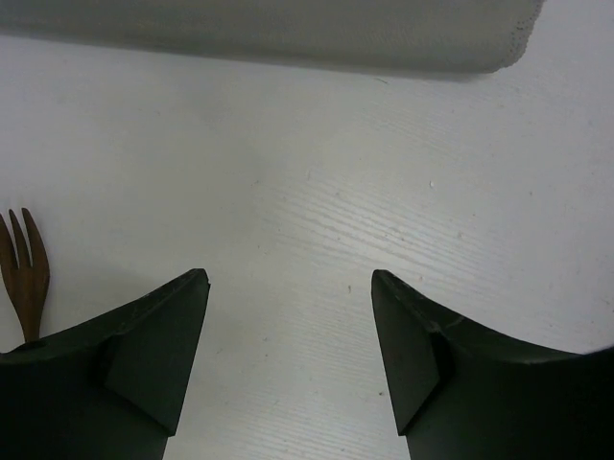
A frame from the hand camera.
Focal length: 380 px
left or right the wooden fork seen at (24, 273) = left
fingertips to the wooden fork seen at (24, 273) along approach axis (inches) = 1.5
